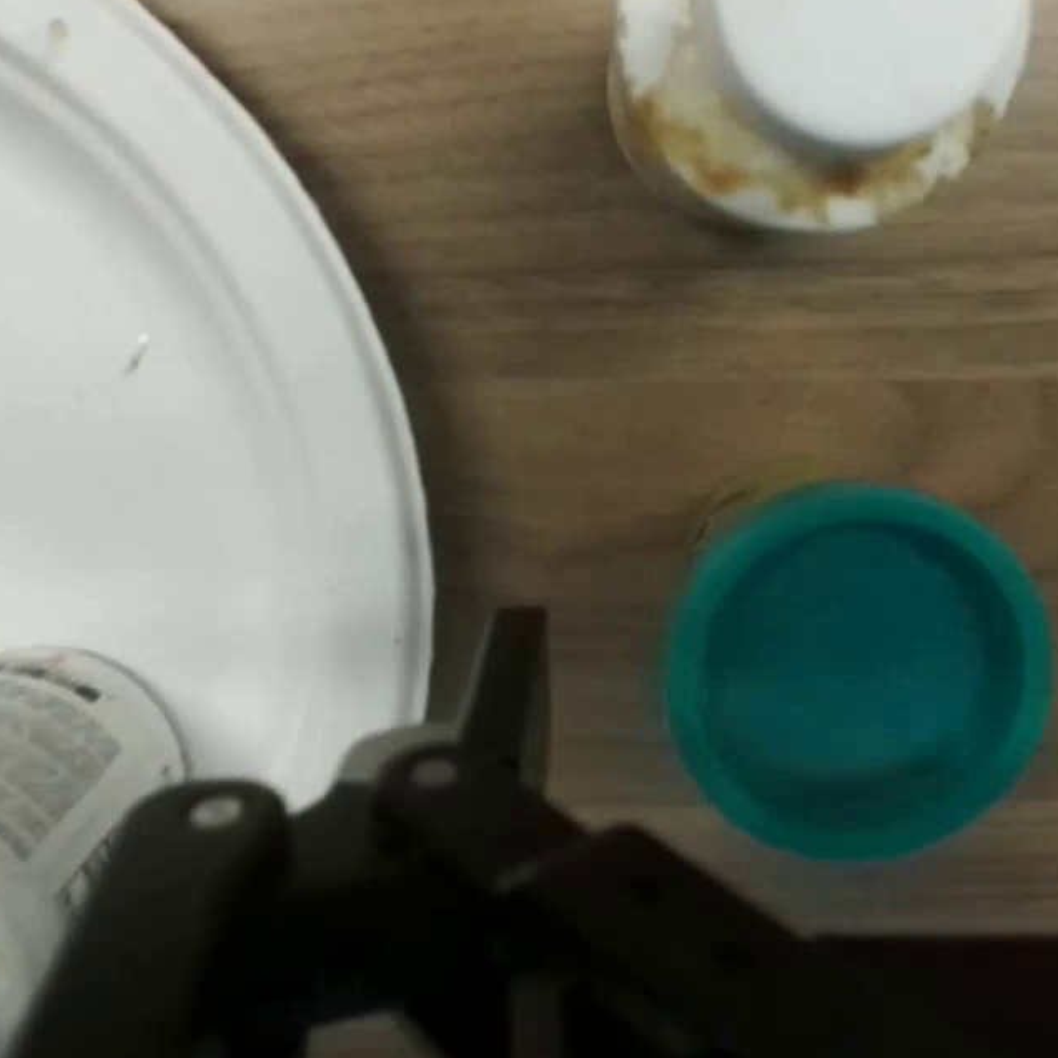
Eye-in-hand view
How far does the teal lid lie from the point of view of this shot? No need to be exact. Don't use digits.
Sixteen centimetres
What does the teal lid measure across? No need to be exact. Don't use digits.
Five centimetres
